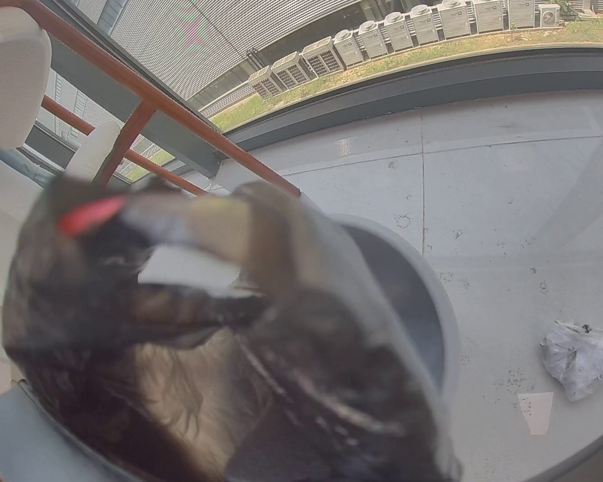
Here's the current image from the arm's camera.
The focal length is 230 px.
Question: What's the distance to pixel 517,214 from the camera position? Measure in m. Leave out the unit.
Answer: 0.279

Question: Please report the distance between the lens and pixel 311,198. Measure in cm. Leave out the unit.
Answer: 56.2

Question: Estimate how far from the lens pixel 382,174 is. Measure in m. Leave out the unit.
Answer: 0.461

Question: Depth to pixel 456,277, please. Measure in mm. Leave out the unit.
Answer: 323

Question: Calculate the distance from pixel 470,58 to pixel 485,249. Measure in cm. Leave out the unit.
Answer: 43.1

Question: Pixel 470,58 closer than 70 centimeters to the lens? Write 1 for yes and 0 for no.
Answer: 1

